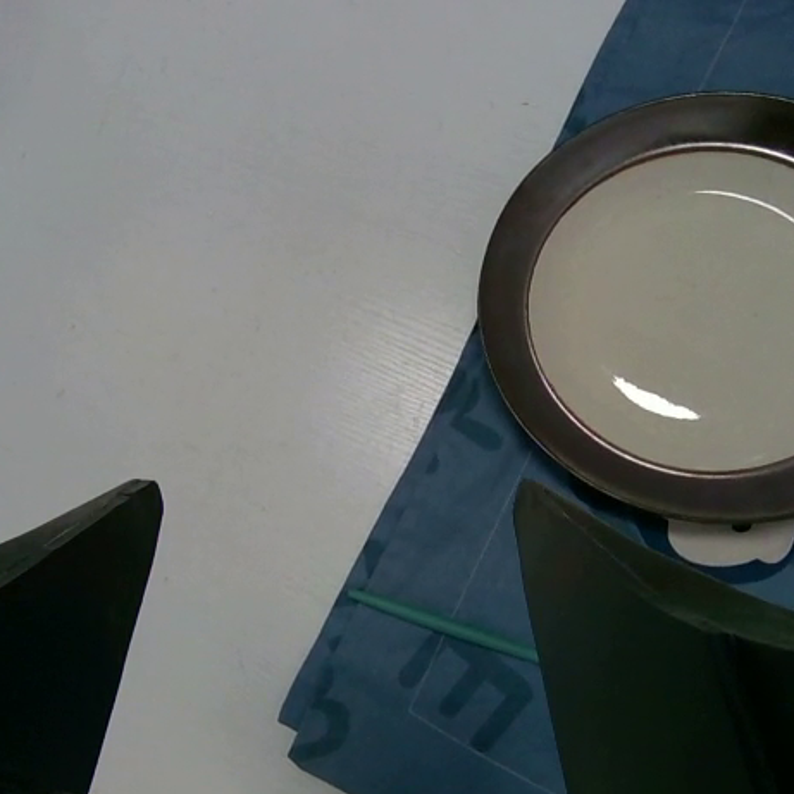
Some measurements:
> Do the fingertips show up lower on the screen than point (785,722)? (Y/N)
N
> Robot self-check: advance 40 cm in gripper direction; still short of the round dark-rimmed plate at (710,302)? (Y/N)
N
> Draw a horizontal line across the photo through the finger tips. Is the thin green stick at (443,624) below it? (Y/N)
Y
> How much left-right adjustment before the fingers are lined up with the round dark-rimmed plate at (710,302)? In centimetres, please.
right: 18.4 cm
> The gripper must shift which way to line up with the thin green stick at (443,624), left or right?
right
